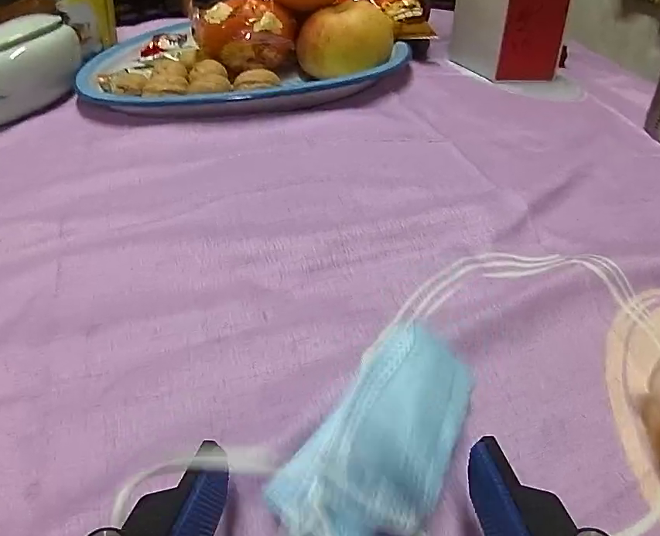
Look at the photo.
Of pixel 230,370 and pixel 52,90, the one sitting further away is pixel 52,90.
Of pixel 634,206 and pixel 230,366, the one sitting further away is pixel 634,206.
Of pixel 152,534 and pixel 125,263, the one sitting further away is pixel 125,263.
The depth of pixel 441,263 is 21.0 cm.
